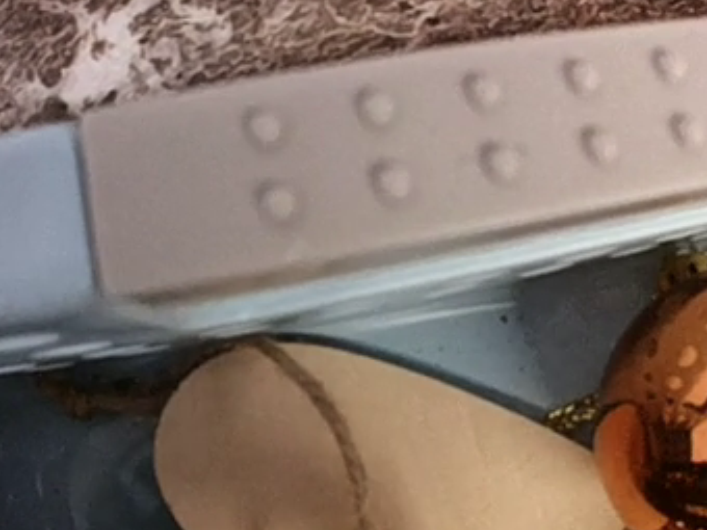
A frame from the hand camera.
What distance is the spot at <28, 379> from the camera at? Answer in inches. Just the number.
4.5

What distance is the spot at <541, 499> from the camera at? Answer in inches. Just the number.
4.3

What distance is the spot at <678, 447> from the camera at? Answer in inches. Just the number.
3.4

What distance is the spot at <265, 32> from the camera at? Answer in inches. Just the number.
4.9

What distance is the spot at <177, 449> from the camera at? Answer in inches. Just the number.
4.1

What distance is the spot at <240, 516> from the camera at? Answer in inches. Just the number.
4.0

